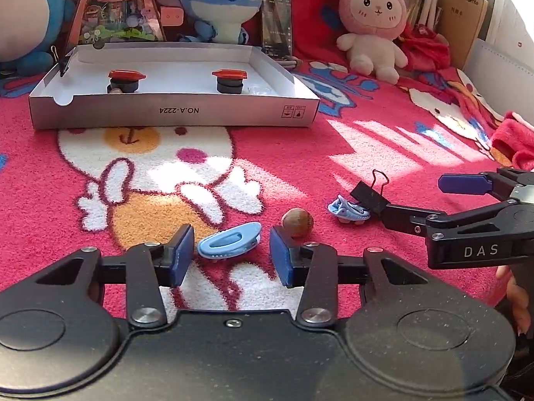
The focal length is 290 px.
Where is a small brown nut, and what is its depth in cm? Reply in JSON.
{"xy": [297, 222], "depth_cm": 18.3}
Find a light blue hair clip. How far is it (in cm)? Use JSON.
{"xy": [229, 244], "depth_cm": 16.1}
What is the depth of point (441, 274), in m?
0.165
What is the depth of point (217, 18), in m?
0.449
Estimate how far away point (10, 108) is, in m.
0.259
